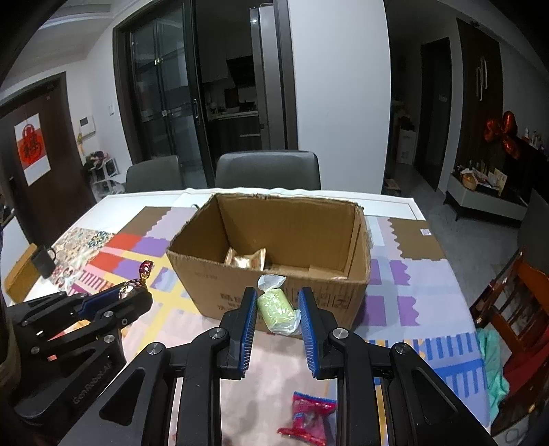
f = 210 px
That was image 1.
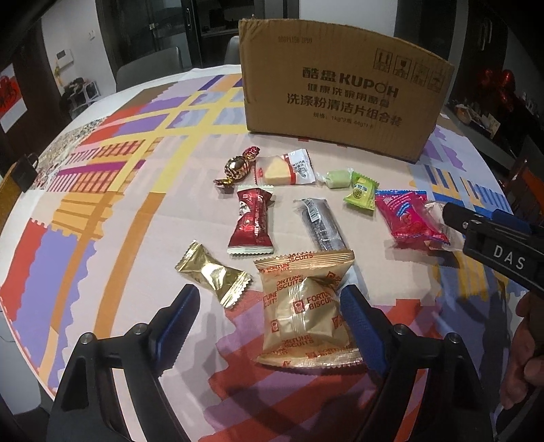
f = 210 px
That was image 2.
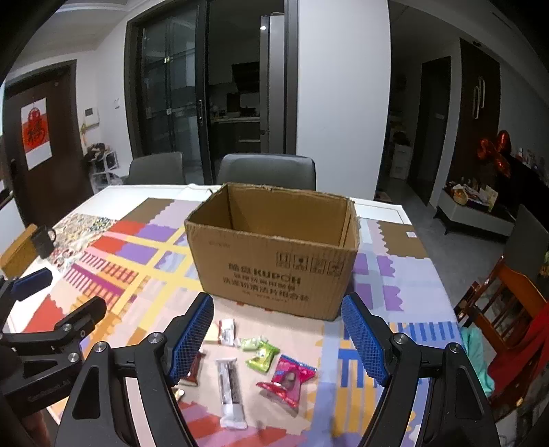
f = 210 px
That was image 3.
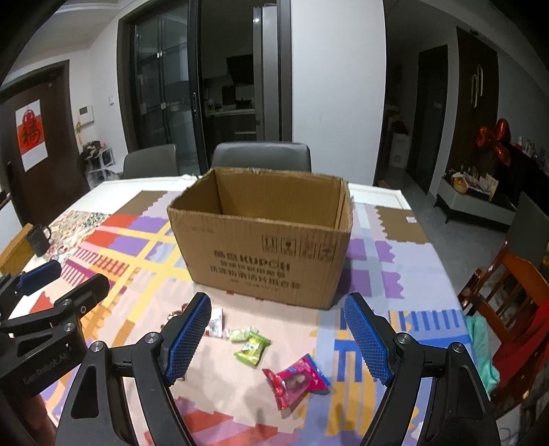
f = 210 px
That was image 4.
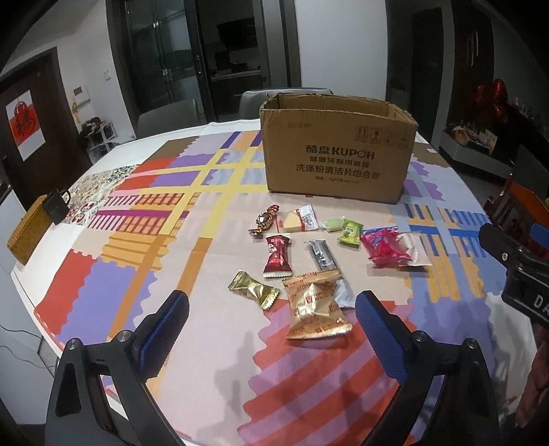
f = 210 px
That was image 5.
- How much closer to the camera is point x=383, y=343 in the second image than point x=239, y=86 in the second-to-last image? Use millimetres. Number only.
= 2921
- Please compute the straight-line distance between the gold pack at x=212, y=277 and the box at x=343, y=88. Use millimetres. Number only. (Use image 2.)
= 217
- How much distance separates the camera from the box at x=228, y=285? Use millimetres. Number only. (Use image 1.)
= 231
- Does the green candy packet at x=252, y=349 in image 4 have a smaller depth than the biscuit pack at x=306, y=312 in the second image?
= no
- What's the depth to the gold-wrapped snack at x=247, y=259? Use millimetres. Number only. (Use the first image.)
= 356
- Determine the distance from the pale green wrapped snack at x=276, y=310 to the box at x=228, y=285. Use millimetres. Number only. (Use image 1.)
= 135
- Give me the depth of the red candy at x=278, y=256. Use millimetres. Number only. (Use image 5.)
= 254
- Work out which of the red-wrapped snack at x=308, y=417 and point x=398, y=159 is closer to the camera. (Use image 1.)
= red-wrapped snack at x=308, y=417
